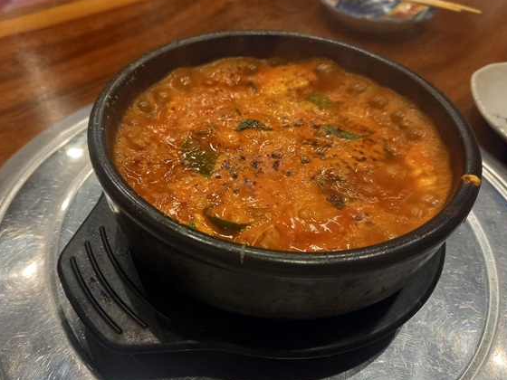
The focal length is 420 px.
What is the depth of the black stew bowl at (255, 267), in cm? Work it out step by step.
Opposite edges: (94, 174), (481, 174)
True size ≈ 18.9 cm
Size in the image = 481 - 94 = 387 px
Distance from the camera = focal length · true size / size in the image = 420 · 18.9 / 387 = 20.5 cm
